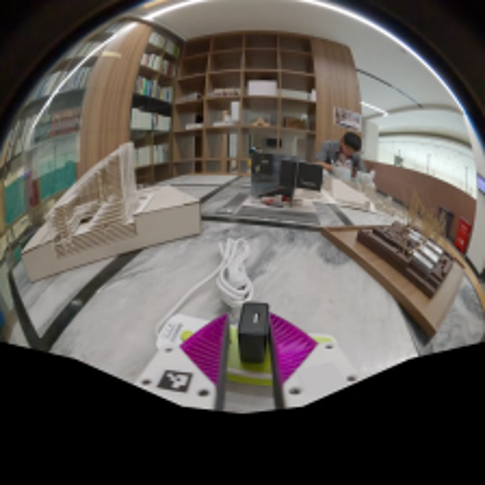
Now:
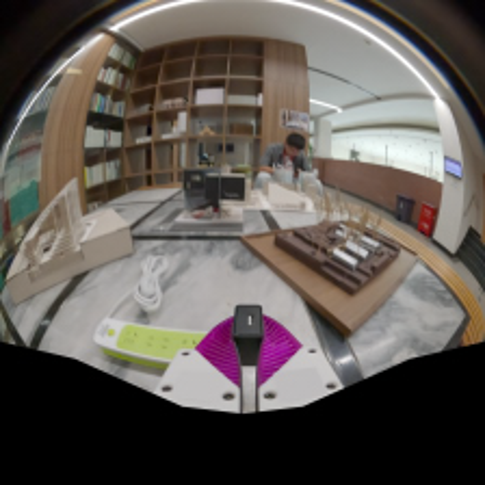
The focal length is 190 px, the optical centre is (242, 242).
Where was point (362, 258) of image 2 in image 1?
[434, 263]
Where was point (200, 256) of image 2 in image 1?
[283, 244]
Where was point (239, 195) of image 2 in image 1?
[315, 185]
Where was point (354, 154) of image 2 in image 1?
[398, 160]
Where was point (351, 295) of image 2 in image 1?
[430, 298]
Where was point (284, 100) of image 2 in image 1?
[337, 98]
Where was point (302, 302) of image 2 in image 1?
[395, 302]
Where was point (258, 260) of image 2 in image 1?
[346, 255]
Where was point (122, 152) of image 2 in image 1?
[170, 137]
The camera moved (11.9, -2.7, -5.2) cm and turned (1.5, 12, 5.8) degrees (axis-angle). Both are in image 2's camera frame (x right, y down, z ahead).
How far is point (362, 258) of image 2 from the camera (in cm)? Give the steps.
Same point in image 1: (434, 263)
Lens distortion: too large to triangulate
Depth by eye ~ 43.1 cm
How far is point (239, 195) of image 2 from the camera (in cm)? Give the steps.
Same point in image 1: (315, 185)
Lens distortion: too large to triangulate
Depth by eye ~ 70.8 cm
